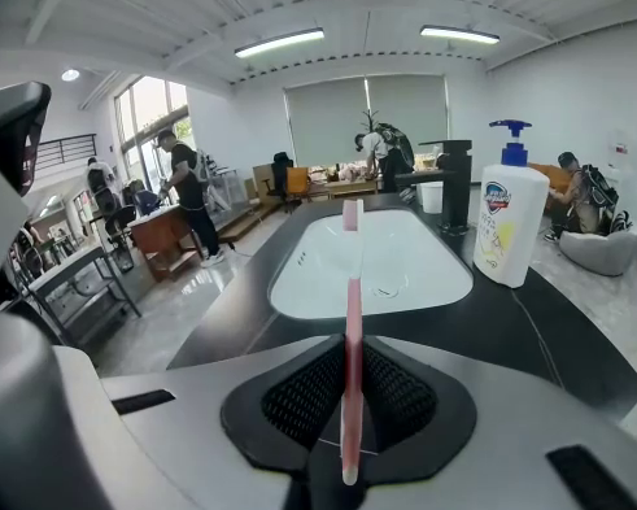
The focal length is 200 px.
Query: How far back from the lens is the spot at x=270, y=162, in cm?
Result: 416.5 centimeters
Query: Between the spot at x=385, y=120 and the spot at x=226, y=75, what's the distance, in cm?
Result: 338.2 centimeters
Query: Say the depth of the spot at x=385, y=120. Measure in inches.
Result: 132.7 inches
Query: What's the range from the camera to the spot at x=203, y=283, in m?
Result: 2.024 meters
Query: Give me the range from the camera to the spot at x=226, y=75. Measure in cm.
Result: 288.0 centimeters
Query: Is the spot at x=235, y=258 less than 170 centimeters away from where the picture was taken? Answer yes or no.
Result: No
